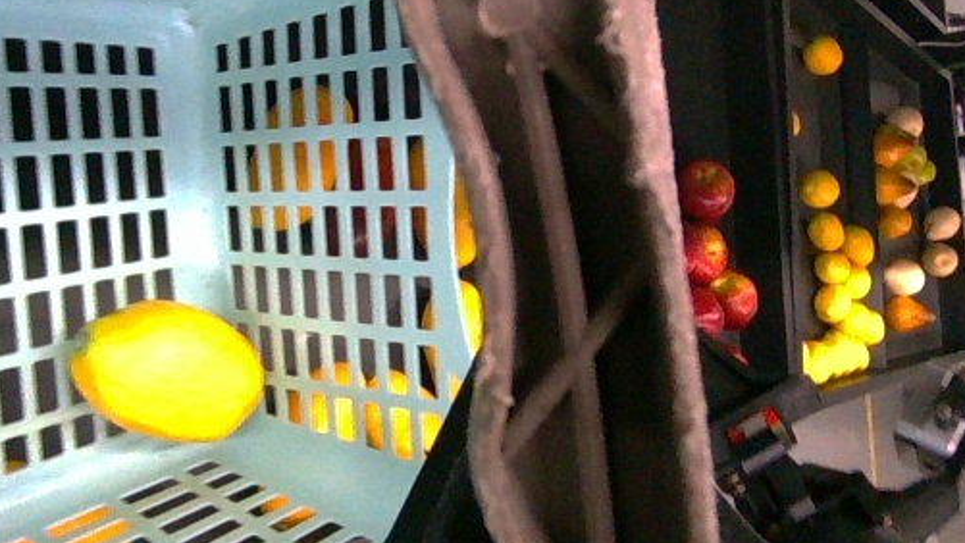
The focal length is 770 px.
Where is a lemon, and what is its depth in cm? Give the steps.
Pixel: (160, 368)
Edge pixels: (76, 350), (262, 390)
Apparent span = √((262 - 76)² + (390 - 350)²) = 190 px
Actual span ≈ 7.8 cm
Depth = focal length × actual span / apparent span = 770 × 7.8 / 190 = 31.6 cm
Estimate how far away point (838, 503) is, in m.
0.27
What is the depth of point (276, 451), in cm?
34.2
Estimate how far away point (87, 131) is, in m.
0.33
